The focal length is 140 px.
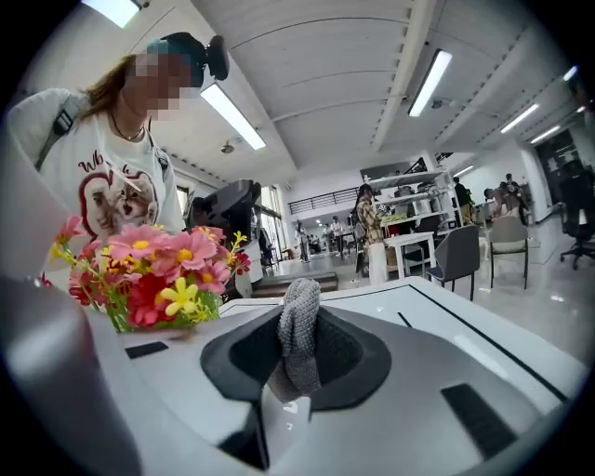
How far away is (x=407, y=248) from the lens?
2045 mm

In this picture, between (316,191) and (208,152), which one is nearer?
(208,152)

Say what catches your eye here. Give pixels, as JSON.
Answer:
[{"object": "grey knitted cloth", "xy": [300, 344]}, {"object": "flowers", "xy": [150, 270]}]

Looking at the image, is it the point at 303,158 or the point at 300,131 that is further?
the point at 303,158

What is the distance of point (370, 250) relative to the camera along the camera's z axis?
6.094 ft

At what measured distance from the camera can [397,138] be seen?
2.503 m

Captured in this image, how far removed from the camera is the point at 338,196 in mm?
5181

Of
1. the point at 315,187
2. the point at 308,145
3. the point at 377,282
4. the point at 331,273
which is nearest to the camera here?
the point at 377,282

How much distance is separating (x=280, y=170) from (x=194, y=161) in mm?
2029

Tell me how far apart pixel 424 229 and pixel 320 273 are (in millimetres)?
2326

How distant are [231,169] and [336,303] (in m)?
3.577

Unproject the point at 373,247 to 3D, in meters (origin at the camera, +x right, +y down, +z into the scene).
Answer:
(1.022, 0.159, 1.821)

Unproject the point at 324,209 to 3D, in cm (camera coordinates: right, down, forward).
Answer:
(96.0, -102.8, 527.7)

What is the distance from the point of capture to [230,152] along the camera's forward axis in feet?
6.078

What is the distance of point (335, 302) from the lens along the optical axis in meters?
0.318

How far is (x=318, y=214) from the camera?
5.325m

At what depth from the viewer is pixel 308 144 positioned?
2645 mm

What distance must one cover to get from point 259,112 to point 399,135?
300.1cm
